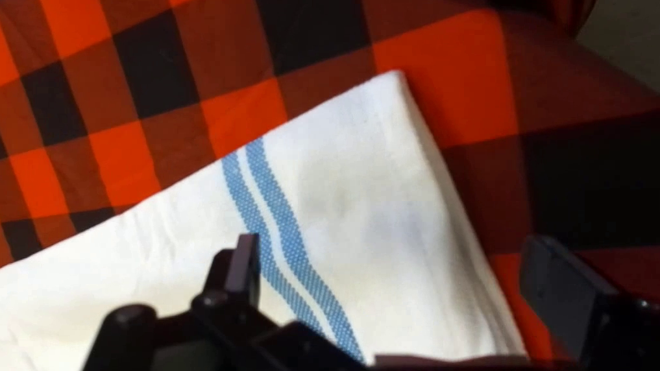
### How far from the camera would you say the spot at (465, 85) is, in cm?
Roughly 16.4 cm.

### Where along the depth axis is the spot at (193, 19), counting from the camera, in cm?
Close to 20.0 cm.

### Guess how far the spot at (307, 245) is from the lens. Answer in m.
Close to 0.203 m.

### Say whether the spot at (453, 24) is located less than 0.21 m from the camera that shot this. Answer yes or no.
yes

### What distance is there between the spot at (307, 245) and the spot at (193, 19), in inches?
Just about 4.2 in.

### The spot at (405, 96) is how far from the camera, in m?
Depth: 0.167 m.

